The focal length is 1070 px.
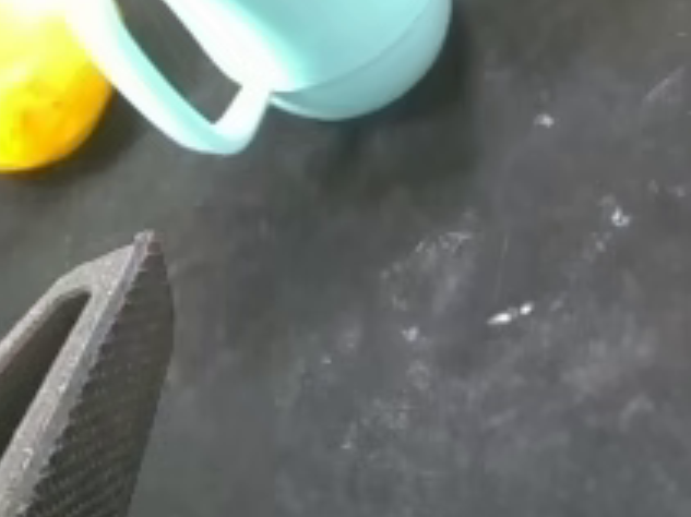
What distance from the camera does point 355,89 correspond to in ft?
0.986

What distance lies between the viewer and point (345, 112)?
1.020 ft

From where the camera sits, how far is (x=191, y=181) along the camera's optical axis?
33.1 cm

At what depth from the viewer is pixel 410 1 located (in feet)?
0.951

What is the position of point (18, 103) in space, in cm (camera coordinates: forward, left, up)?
(33.2, 9.5, 4.5)

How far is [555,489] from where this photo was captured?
23.4 centimetres

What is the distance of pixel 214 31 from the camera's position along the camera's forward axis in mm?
285

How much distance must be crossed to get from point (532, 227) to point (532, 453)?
61 mm

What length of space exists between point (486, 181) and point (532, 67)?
0.124 feet

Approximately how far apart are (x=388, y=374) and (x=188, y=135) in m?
0.078

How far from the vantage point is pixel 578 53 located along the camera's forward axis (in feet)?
0.957

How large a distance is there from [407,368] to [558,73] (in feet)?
0.304

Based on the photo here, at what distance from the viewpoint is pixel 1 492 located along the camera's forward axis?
9.2cm

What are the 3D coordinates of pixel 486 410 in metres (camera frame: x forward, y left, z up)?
(0.252, -0.034, -0.037)

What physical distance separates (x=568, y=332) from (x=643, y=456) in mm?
37

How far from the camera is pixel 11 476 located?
0.306ft

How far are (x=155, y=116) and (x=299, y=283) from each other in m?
0.058

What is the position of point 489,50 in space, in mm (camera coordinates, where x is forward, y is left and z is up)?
(306, -42, 59)
